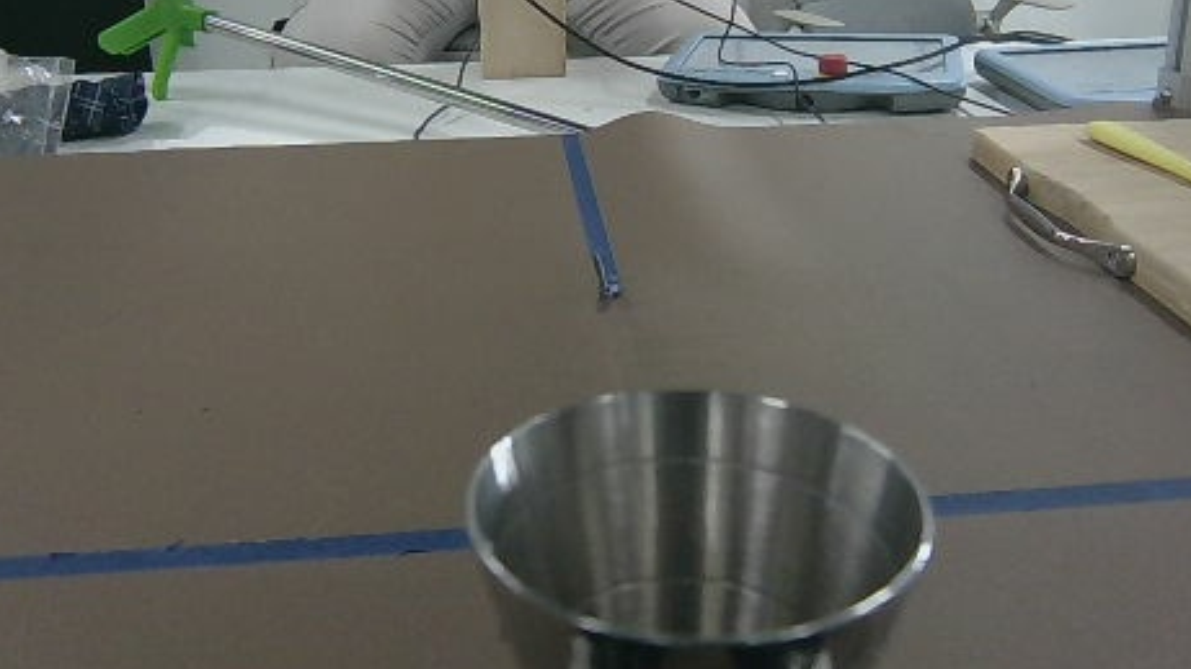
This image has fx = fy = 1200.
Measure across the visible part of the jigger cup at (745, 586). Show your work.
Real size ~ 6.8 cm
Edges: (489, 586), (910, 586)
Apparent size = 910 - 489 = 421 px
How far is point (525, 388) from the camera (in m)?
0.412
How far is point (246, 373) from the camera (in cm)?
42.7
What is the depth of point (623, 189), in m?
0.613
